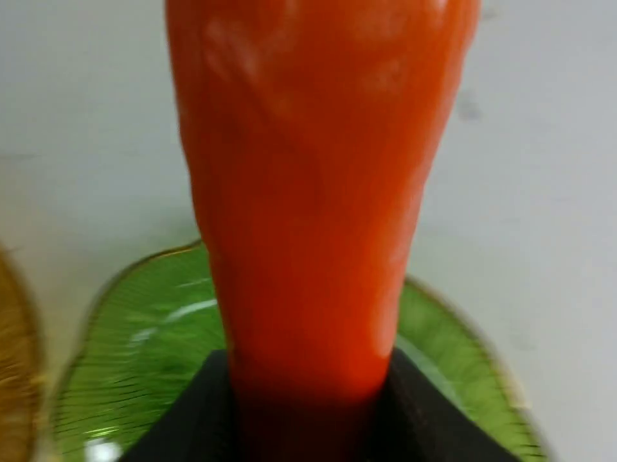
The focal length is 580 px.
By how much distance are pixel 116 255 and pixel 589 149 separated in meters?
0.28

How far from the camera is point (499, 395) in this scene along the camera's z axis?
0.31 metres

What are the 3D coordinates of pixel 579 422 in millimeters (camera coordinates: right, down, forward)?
(140, 100, 308)

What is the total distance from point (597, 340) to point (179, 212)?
24.1cm

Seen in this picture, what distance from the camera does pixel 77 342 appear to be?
326mm

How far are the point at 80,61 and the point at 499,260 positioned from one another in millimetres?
276

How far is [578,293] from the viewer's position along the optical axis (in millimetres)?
320

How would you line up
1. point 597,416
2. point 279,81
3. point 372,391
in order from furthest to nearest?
point 597,416 → point 372,391 → point 279,81

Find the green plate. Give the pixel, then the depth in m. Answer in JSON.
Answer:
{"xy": [145, 333], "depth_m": 0.322}

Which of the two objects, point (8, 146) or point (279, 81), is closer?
point (279, 81)

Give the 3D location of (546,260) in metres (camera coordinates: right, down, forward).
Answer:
(0.130, 0.016, 0.325)

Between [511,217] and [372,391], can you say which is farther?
[511,217]

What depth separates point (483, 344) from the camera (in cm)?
32.0

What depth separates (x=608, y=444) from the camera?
0.30 m

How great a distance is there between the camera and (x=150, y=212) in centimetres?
34.6

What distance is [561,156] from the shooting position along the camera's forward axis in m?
0.33

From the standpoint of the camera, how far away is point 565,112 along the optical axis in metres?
0.34

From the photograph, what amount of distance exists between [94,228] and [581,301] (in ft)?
0.92
